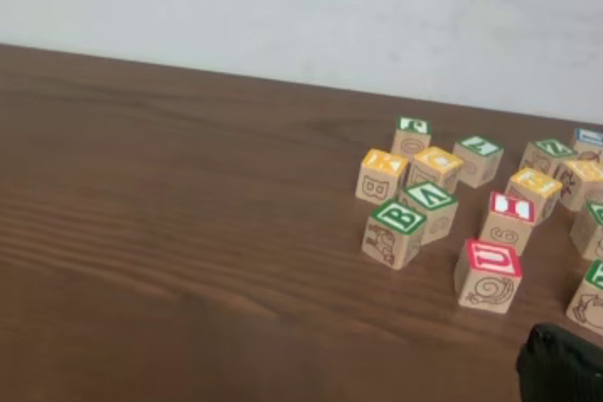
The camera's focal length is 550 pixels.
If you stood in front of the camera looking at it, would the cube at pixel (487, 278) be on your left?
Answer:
Yes
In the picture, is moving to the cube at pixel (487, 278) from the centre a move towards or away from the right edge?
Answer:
Towards
